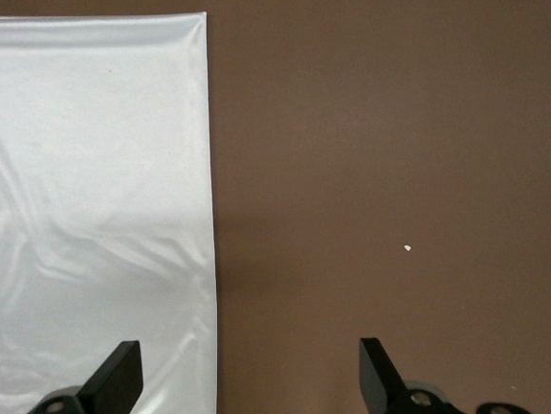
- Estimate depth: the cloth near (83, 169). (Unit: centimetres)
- 58.0 cm
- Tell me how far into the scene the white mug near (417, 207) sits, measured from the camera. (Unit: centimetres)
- not in view
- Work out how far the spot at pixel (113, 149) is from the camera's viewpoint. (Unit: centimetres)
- 57.7 cm
